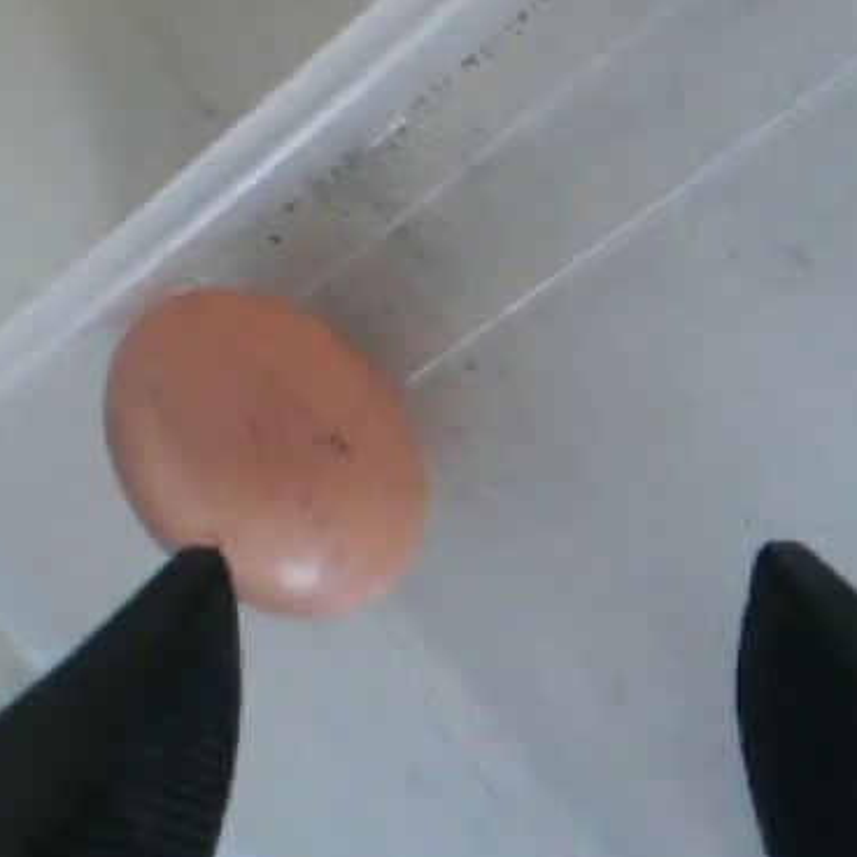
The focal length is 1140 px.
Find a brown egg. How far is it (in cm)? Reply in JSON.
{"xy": [261, 441], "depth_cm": 16.6}
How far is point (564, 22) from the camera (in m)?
0.182
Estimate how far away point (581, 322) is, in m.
0.195
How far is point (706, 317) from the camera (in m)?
0.191
